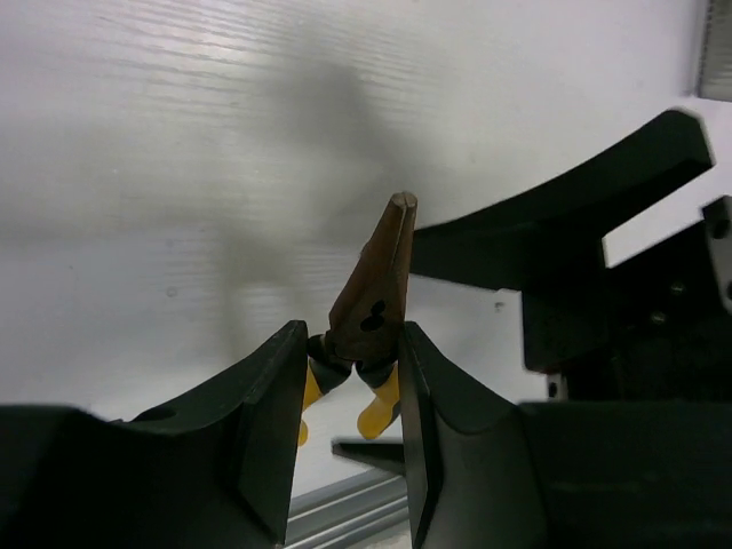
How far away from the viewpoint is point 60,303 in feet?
0.521

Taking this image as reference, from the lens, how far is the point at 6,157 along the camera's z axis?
0.135 metres

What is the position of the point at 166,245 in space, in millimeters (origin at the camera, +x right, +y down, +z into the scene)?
(-78, -14, 171)

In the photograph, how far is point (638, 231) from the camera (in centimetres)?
37.7

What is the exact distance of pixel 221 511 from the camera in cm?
6.7

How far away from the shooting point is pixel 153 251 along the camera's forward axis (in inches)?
6.67

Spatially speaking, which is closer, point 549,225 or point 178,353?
point 549,225

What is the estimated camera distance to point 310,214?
0.657ft

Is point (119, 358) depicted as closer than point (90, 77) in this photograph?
No

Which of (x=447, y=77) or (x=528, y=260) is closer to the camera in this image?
(x=528, y=260)

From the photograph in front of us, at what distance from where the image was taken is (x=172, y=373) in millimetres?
194

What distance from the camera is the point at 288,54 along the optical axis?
168mm

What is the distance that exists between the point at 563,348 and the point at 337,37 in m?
0.151

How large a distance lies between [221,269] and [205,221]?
0.022m

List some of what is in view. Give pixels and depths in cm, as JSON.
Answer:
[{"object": "yellow-handled pliers", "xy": [372, 302], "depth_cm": 12.0}]

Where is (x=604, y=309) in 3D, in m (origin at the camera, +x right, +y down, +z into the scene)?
(0.085, 0.010, 0.160)

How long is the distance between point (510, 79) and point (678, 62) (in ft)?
0.564

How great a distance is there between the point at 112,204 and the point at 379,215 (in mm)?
116
